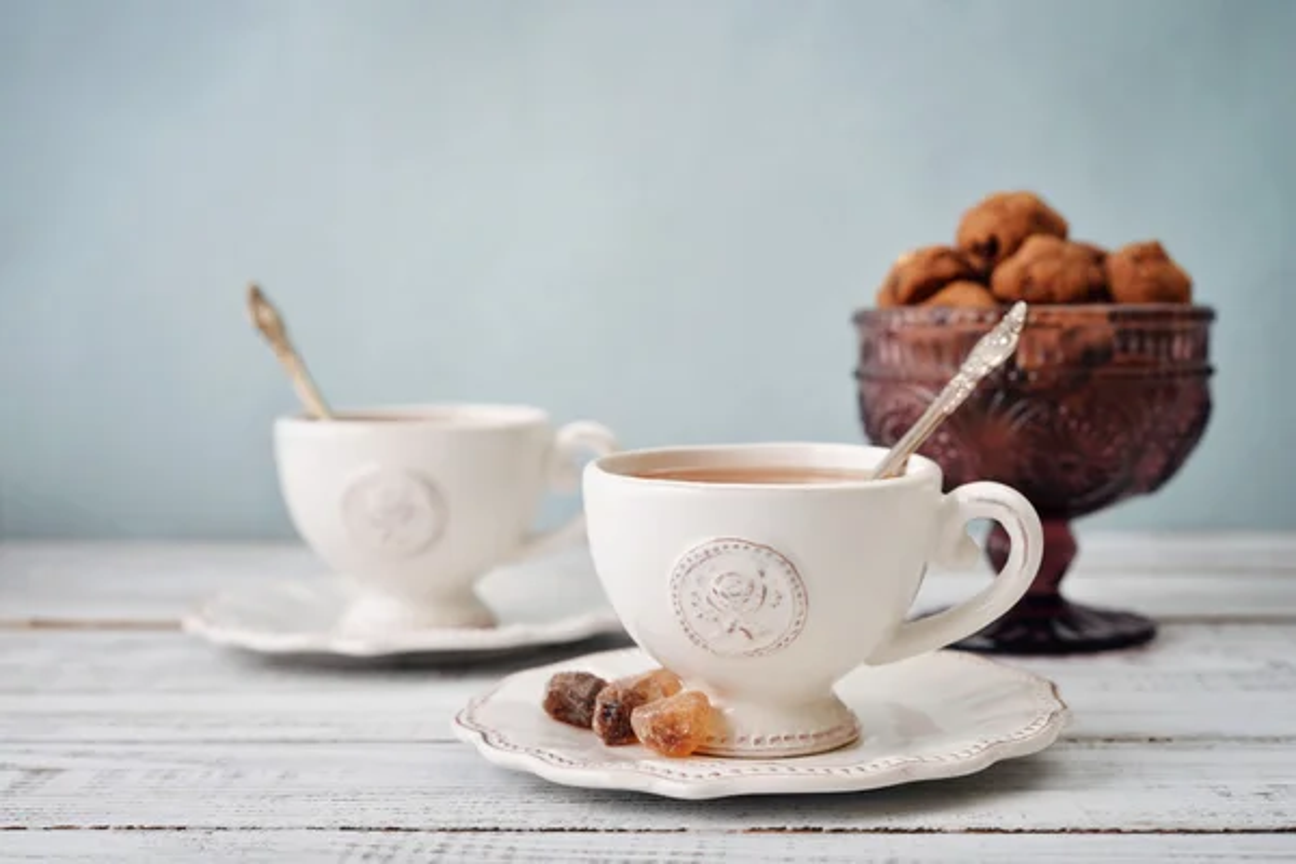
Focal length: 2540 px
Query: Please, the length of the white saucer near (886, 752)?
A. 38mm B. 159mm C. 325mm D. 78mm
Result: B.
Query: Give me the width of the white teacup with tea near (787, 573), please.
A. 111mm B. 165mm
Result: A.
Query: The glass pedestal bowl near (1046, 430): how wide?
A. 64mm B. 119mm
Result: B.
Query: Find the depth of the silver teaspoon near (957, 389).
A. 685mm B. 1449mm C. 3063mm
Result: A.
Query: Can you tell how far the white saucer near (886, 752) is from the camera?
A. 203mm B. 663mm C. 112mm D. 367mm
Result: B.
